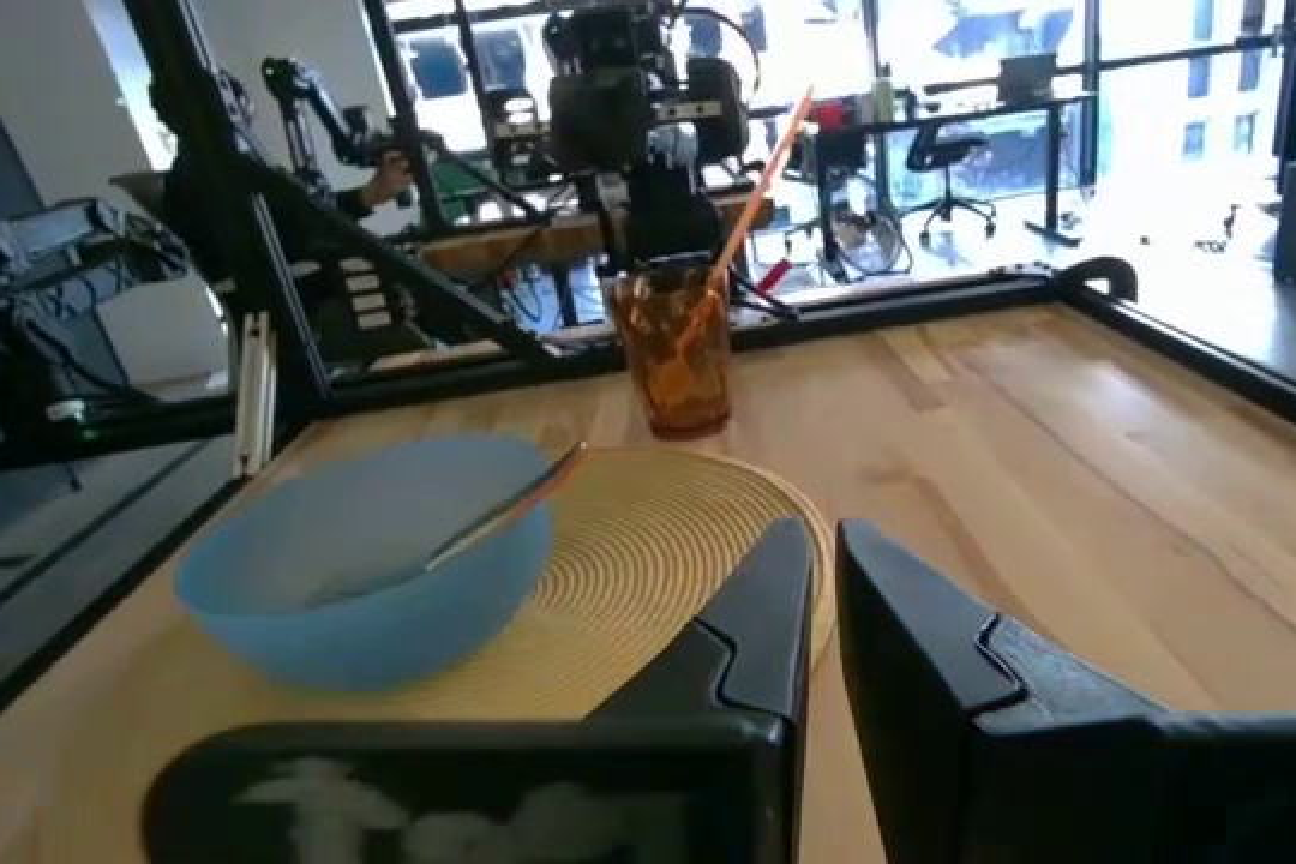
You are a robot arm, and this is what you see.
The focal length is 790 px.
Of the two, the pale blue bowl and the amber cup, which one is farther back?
amber cup
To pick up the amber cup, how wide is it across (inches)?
2.9
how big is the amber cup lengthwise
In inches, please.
5.0
